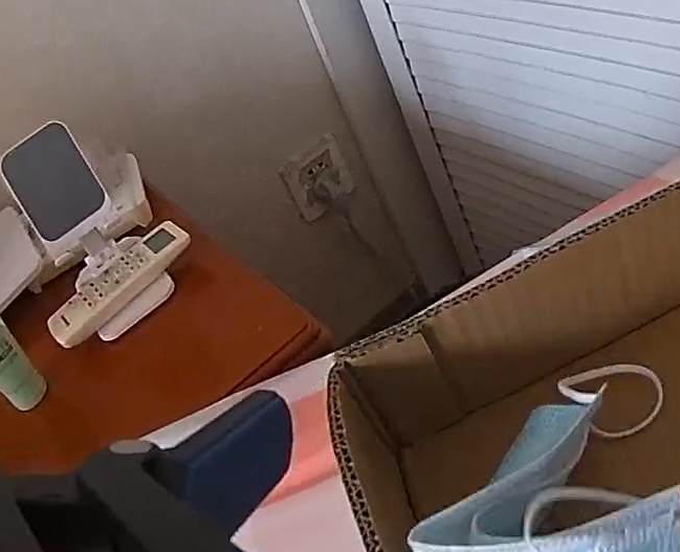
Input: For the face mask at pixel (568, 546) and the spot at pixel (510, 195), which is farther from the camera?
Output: spot at pixel (510, 195)
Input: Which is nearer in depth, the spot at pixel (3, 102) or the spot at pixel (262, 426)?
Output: spot at pixel (262, 426)
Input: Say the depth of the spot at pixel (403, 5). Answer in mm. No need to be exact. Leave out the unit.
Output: 843
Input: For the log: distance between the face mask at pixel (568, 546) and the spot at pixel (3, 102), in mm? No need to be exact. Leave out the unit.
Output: 732
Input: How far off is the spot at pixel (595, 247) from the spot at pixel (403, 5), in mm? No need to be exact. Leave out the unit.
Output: 626
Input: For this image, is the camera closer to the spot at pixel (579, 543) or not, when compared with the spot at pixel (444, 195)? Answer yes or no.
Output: yes
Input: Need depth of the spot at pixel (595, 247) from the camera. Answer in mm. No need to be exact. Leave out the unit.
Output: 291
